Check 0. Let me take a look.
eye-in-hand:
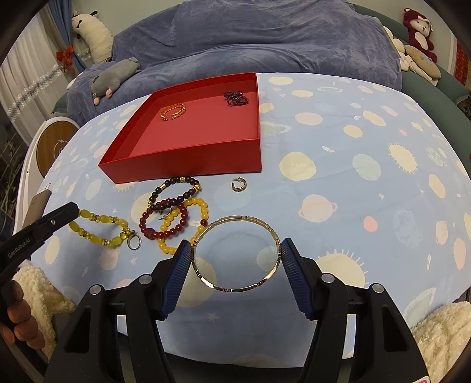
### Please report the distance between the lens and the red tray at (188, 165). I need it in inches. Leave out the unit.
8.4

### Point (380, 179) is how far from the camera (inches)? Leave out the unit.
7.2

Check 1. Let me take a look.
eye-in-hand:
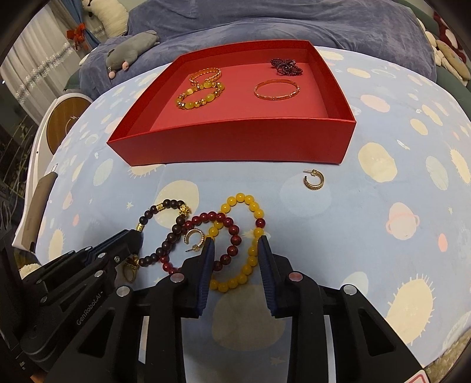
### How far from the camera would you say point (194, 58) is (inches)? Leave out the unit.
10.4

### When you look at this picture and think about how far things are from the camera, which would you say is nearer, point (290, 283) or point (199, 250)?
point (290, 283)

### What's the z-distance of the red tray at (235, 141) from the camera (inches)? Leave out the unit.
5.6

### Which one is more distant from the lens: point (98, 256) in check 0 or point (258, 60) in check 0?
point (258, 60) in check 0

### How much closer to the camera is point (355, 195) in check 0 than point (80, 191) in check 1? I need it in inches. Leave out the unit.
1.4

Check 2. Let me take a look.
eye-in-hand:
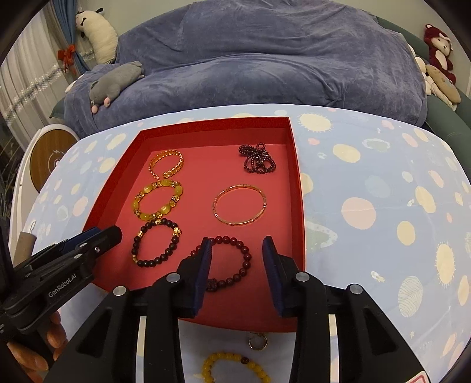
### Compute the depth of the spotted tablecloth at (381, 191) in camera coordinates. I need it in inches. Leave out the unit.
7.5

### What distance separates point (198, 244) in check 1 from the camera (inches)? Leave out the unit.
5.5

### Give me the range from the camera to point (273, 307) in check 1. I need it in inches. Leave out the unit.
2.7

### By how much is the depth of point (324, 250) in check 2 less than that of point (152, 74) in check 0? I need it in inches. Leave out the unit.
25.5

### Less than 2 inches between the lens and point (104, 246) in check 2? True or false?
False.

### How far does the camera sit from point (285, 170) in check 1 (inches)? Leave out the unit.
6.0

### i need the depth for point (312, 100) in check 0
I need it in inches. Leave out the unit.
12.0

